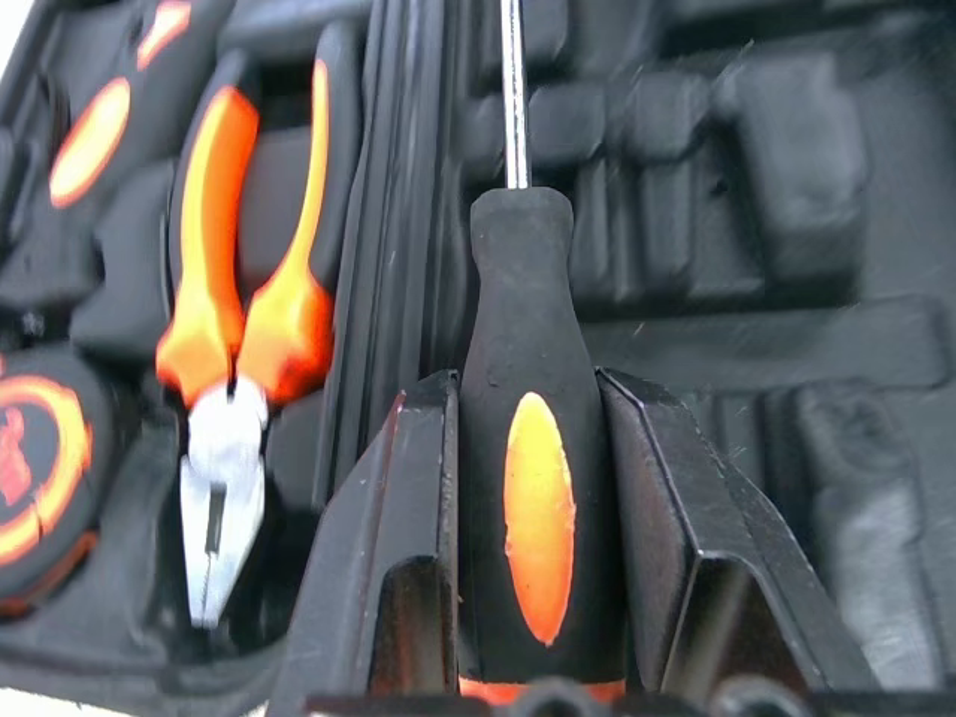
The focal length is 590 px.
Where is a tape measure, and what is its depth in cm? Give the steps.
Position in the image: (61, 436)
Edge pixels: (61, 347), (61, 580)
Apparent span = 580 − 347 = 233 px
True span ≈ 5.5 cm
Distance = focal length × true span / apparent span = 590 × 5.5 / 233 = 13.9 cm
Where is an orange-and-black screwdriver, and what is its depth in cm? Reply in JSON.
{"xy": [539, 586], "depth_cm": 7.2}
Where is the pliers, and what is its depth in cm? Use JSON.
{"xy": [236, 366], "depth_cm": 12.9}
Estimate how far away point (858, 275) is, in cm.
11.0
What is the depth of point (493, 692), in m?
0.07
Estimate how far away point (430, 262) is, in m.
0.12
